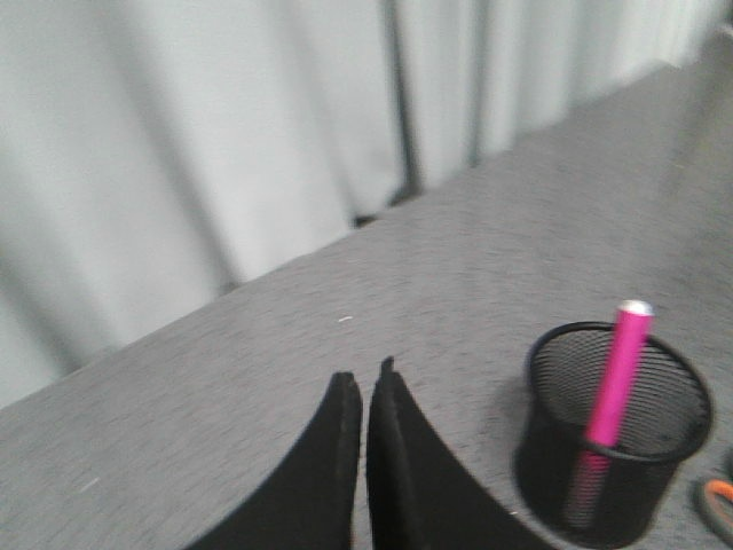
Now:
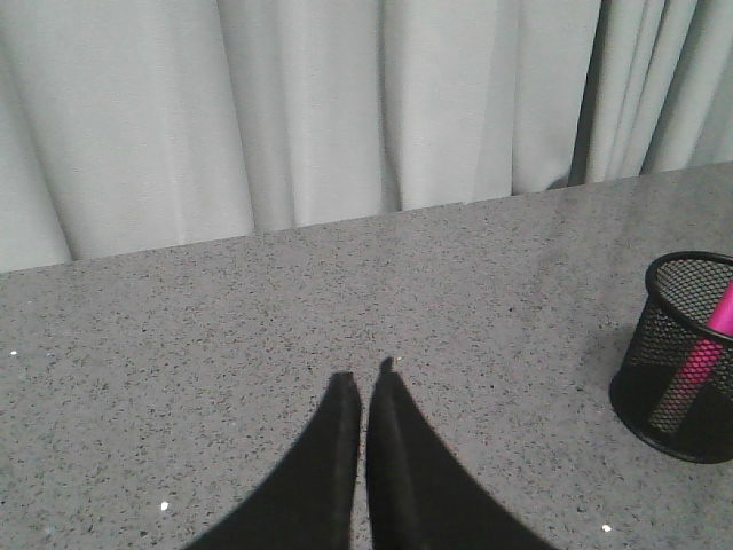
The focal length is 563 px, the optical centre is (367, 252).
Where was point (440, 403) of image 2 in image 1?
out of view
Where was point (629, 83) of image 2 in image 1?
[441, 85]
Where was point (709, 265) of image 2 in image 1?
[581, 334]
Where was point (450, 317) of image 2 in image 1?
hidden
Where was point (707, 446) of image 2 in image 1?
[620, 530]
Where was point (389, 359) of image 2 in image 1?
hidden
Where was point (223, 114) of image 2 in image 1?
out of view
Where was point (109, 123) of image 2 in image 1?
out of view
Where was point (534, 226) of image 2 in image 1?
[385, 268]
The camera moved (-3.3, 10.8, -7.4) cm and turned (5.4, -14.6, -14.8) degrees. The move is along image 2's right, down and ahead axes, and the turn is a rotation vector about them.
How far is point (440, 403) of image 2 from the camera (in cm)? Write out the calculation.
Match in image 1: out of view, so can't triangulate
Depth ≈ 36.9 cm
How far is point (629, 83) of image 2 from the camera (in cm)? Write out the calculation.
Match in image 1: (441, 85)
Lens distortion: small
Corrected for the turn = (441, 85) rotated by (-5.4, 14.6, 14.8) degrees = (627, 175)
Disparity in y = 175 - 83 = 92 px
Pixels from centre = 175 - 252 = -77 px
Depth = (focal length · move down - pixels from centre · move ahead) / disparity = (563 · 10.8 - (-77) · (-7.4)) / 92 = (6080.4 - 569.8) / 92 = 5510.6 / 92 = 59.9 cm
